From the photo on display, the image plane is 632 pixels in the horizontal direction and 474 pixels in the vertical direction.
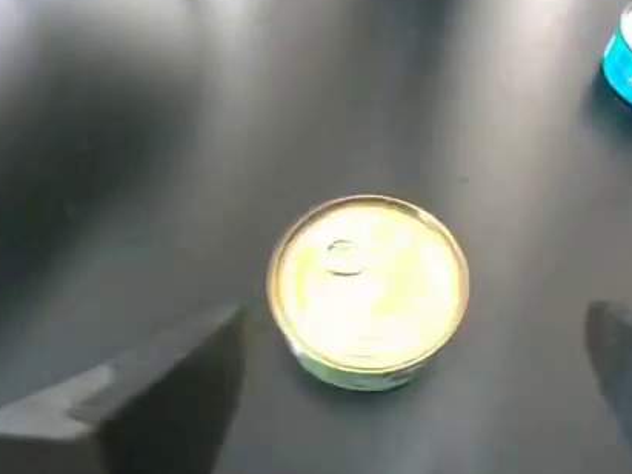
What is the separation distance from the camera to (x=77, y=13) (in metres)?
0.375

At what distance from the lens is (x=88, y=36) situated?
0.361 metres

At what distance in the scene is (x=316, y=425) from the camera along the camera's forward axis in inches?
8.62

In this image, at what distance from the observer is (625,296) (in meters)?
0.238

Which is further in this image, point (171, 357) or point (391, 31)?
point (391, 31)

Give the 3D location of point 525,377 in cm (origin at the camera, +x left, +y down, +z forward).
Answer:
(-9.7, 6.6, 22.2)

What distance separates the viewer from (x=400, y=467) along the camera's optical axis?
0.680 feet

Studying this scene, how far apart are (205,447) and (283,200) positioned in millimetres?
200

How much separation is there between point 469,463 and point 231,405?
0.486ft

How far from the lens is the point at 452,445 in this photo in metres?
0.210

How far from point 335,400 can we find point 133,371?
0.162 meters

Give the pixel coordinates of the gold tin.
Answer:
(368,291)

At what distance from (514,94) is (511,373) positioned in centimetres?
18.6

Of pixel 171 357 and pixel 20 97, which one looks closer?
pixel 171 357

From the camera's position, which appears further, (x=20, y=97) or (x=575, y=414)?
(x=20, y=97)

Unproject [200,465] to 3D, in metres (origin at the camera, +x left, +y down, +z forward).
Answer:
(0.019, 0.039, 0.087)

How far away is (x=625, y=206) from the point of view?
266 mm

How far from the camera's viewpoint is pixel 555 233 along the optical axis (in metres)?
0.260
